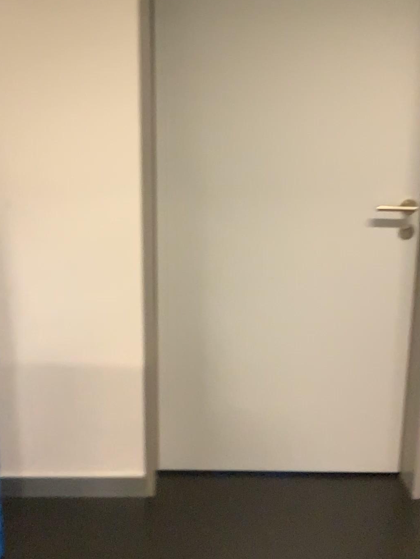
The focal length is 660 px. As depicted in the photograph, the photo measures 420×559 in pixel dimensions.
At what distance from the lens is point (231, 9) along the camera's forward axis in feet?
6.68

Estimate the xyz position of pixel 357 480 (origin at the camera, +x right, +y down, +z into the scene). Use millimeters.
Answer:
(538, 732, 2512)

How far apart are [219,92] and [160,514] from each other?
1.42 m

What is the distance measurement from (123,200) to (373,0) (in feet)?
3.30

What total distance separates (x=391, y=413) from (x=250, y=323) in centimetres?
63

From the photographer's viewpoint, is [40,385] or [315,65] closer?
[315,65]

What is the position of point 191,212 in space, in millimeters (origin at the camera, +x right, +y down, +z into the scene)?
(-63, -226, 2233)

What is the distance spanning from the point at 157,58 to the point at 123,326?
883 millimetres

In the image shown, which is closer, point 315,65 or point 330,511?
point 315,65

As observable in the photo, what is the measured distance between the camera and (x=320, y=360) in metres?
2.41

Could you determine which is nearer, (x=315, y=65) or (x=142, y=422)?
(x=315, y=65)

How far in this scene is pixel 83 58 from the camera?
194 cm

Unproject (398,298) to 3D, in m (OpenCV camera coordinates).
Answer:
(0.66, 0.07, 2.36)

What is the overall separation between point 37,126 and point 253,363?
1112 mm

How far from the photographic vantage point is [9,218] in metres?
2.08

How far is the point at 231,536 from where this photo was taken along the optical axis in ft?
7.20

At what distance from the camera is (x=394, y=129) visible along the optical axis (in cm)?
217

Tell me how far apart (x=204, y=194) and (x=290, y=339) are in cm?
60

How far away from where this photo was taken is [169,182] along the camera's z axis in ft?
7.22

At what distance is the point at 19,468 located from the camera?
2.34 m

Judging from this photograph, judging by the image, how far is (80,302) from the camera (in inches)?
85.5
